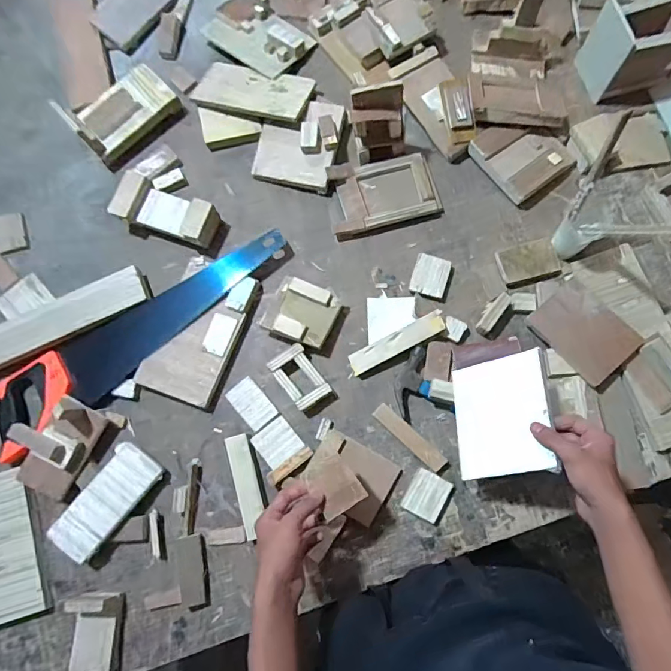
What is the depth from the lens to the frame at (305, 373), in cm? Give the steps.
Opposite edges: (280, 353), (317, 405)
Physical span across the line of sight: about 9.8 cm
Span in pixels = sqrt((317 - 280)^2 + (405 - 353)^2) = 64 px
Focal length: about 440 px
Distance = focal length * physical span / span in pixels = 440 * 9.8 / 64 = 67.4 cm
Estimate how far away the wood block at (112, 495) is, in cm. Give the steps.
Opposite edges: (146, 454), (64, 554)
Physical span across the line of sight: about 19.0 cm
Span in pixels = sqrt((146 - 64)^2 + (554 - 454)^2) = 129 px
Distance = focal length * physical span / span in pixels = 440 * 19.0 / 129 = 64.8 cm
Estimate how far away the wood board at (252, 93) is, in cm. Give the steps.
Opposite edges: (197, 83), (309, 104)
Physical span across the line of sight: about 19.2 cm
Span in pixels = sqrt((309 - 197)^2 + (104 - 83)^2) = 114 px
Distance = focal length * physical span / span in pixels = 440 * 19.2 / 114 = 74.1 cm
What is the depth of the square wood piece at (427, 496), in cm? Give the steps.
Opposite edges: (438, 475), (417, 517)
Physical span across the line of sight: about 7.1 cm
Span in pixels = sqrt((438 - 417)^2 + (517 - 475)^2) = 47 px
Distance = focal length * physical span / span in pixels = 440 * 7.1 / 47 = 66.5 cm
